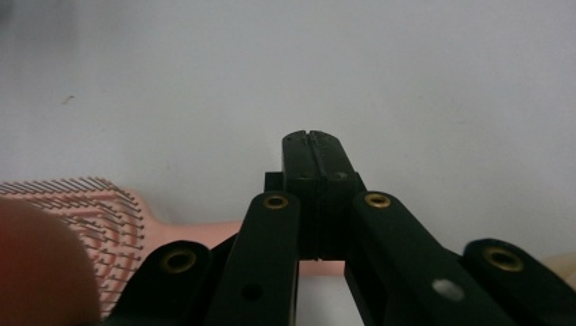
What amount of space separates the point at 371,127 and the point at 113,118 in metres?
0.16

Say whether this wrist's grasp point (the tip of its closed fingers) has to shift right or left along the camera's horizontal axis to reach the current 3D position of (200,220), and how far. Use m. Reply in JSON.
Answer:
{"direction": "left", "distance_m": 0.056}

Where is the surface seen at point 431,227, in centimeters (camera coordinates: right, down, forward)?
(7.6, 3.4, 15.5)

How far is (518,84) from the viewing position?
18.8 centimetres

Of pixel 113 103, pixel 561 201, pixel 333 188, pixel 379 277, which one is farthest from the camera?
pixel 113 103

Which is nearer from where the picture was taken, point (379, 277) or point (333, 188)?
point (379, 277)

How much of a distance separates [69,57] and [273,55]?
0.481ft

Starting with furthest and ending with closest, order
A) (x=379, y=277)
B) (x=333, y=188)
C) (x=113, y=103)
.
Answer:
1. (x=113, y=103)
2. (x=333, y=188)
3. (x=379, y=277)

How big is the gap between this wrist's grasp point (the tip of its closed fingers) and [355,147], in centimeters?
7.1

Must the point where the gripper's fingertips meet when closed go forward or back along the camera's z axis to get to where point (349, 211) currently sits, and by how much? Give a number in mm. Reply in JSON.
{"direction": "back", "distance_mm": 37}

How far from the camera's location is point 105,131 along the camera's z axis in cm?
18.5

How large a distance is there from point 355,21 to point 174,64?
0.438 feet

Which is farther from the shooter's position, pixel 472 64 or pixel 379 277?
pixel 472 64

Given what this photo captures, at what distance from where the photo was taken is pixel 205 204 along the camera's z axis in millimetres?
164

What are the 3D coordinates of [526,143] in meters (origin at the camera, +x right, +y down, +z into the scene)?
(0.140, -0.011, 0.172)

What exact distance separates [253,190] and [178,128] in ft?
0.21

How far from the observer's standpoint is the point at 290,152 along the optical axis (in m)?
0.10

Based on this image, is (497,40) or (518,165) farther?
(497,40)

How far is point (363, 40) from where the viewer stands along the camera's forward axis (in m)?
0.21

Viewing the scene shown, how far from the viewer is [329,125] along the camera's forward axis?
0.18 m

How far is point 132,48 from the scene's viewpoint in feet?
0.69

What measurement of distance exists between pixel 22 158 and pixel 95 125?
1.81 inches

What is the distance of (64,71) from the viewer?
20.5 cm

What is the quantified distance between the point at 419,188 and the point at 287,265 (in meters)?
0.13

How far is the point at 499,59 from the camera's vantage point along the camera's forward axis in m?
0.20

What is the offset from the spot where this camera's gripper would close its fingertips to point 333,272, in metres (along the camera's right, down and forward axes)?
(0.014, 0.048, 0.034)

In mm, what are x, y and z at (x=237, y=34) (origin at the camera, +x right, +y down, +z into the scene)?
(-37, -93, 214)
